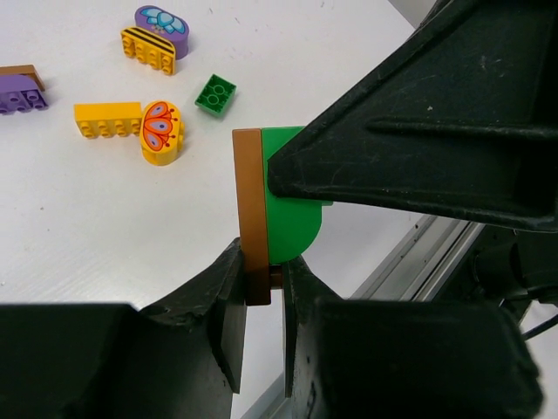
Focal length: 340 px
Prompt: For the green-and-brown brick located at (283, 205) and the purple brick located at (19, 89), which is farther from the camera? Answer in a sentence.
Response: Between the purple brick located at (19, 89) and the green-and-brown brick located at (283, 205), the one that lies farther from the camera is the purple brick.

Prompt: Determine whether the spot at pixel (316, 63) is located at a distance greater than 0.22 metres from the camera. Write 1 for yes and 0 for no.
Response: 1

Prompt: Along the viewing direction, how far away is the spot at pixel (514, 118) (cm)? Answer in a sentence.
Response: The spot at pixel (514, 118) lies at roughly 9 centimetres from the camera.

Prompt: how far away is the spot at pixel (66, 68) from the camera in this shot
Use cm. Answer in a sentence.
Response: From the viewpoint of this photo, the spot at pixel (66, 68) is 38 centimetres away.

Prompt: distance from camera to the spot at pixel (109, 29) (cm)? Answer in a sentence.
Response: The spot at pixel (109, 29) lies at roughly 41 centimetres from the camera.

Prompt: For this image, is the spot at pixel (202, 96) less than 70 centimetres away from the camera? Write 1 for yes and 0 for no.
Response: 1

